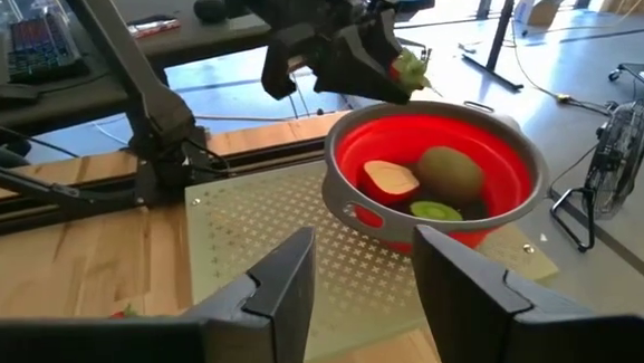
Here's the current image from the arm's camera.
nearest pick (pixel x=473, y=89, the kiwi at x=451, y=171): kiwi at x=451, y=171
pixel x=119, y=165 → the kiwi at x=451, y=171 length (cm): 61.3
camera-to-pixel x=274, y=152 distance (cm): 70.5
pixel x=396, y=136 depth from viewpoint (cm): 40.6
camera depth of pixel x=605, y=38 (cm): 373.9
